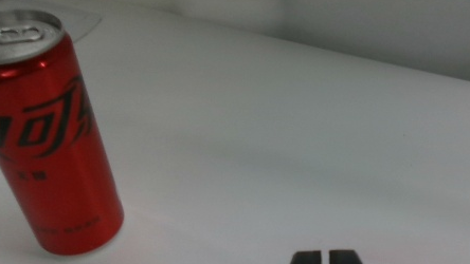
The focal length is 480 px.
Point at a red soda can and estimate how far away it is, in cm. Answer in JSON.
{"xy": [31, 107], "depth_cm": 24.0}
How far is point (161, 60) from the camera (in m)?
0.509
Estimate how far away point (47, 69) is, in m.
0.237
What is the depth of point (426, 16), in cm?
51.7
